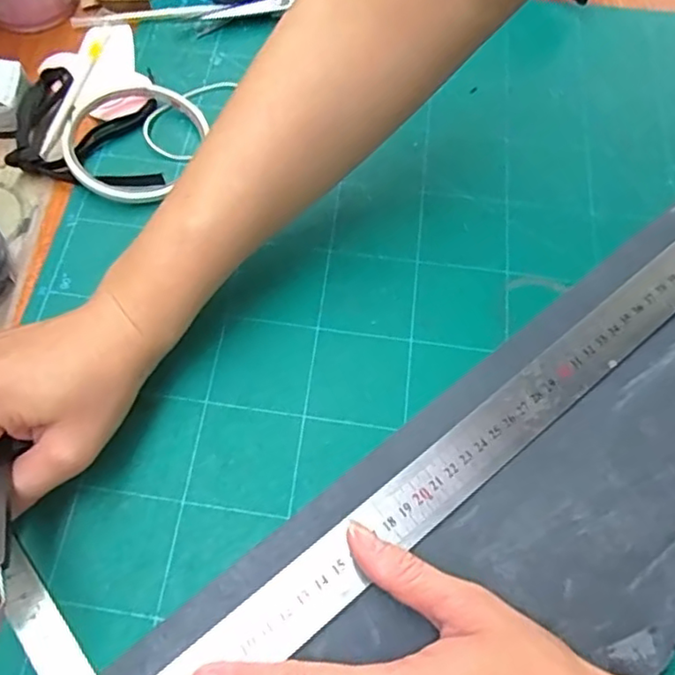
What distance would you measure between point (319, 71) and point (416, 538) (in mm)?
212

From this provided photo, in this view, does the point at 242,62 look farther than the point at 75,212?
Yes

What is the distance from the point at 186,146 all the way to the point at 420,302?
0.581 feet

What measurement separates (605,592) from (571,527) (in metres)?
0.029

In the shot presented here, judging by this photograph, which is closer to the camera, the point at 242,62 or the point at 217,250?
the point at 217,250

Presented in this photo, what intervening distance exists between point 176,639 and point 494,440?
0.171 m

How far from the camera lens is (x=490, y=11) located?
0.276 m

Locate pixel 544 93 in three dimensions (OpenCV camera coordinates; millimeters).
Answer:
(137, -163, 422)

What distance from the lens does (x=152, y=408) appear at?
0.313 meters

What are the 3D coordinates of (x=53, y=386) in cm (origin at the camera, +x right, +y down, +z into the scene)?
(-11.9, 2.0, 25.3)

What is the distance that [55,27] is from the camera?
0.429 meters

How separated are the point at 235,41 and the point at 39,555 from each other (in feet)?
1.138

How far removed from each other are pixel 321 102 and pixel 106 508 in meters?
0.211

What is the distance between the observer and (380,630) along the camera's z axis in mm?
273

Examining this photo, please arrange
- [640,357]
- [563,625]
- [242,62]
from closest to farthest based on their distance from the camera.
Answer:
[563,625], [640,357], [242,62]

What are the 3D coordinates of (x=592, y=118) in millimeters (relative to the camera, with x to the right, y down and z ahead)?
(166, -144, 417)

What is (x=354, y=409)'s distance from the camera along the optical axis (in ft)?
1.045

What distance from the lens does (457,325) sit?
342 millimetres

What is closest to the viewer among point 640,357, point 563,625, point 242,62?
point 563,625

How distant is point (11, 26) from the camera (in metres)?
0.424

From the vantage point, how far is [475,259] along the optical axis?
0.362m

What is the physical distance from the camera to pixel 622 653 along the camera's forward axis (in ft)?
0.896

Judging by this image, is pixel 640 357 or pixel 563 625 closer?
pixel 563 625
